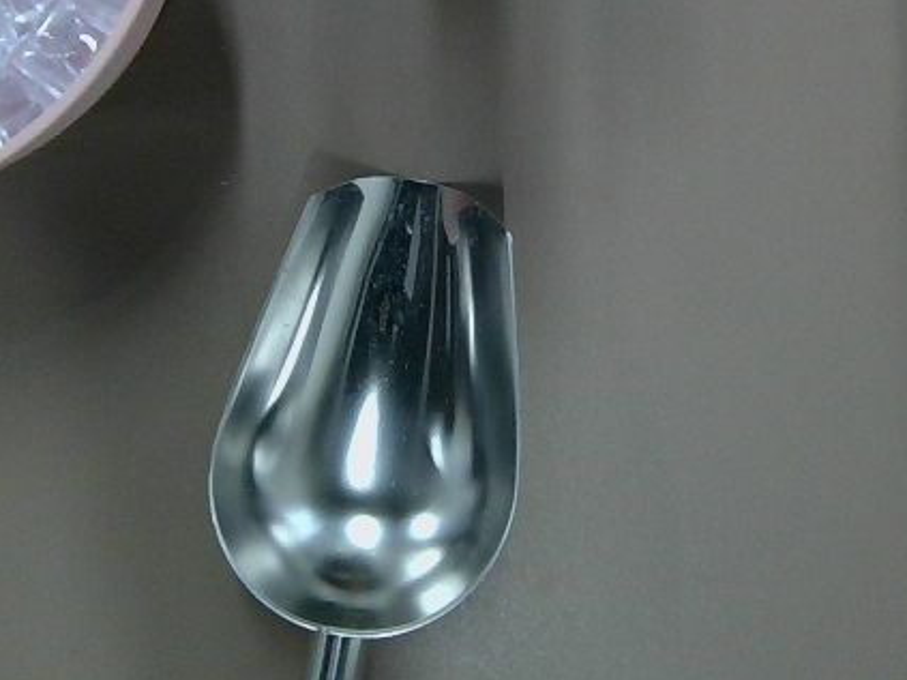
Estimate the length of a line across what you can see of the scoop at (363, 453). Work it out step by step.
Real size ~ 14.9 cm
Opposite edges: (363, 179), (363, 642)
Apparent size = 642 - 179 = 463 px
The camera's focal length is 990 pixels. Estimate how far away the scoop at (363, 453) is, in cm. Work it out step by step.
Distance = focal length * real size / apparent size = 990 * 14.9 / 463 = 31.9 cm
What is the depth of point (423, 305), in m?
0.333
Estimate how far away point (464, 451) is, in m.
0.330
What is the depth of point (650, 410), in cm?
35.9
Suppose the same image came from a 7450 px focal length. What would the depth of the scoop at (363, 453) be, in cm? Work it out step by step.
Distance = focal length * real size / apparent size = 7450 * 14.9 / 463 = 239.8 cm
